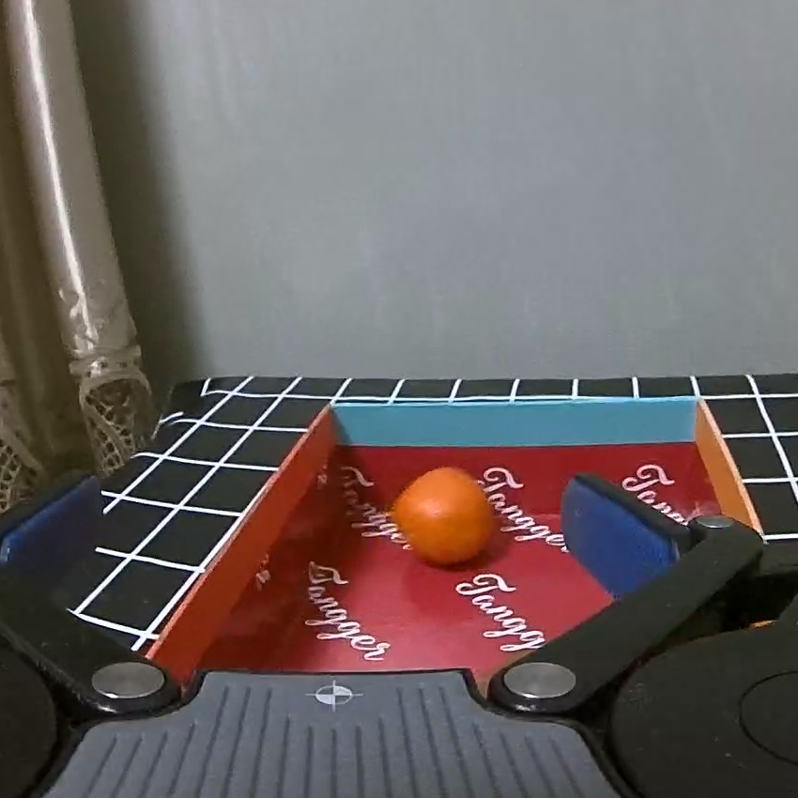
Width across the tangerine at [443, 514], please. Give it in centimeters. 3.8 centimetres
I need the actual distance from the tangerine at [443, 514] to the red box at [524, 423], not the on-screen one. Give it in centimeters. 5.5 centimetres
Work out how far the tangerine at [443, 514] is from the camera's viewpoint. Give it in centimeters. 26.9 centimetres
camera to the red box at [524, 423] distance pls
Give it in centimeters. 29.1 centimetres
